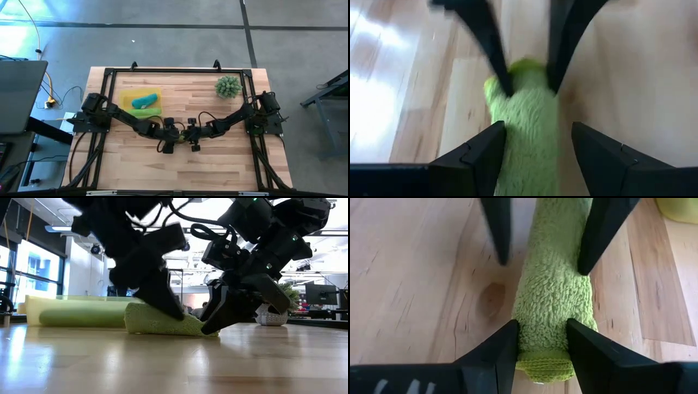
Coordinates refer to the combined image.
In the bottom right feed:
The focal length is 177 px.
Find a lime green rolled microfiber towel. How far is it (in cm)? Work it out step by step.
Position in the image: (552, 301)
Edges: (517, 291), (591, 289)
Apparent span = √((591 − 517)² + (291 − 289)²) = 74 px
True span ≈ 4.6 cm
Depth = focal length × true span ÷ apparent span = 177 × 4.6 ÷ 74 = 11.0 cm
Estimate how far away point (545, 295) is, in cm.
10.2
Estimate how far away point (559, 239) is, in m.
0.113
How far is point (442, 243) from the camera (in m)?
0.110
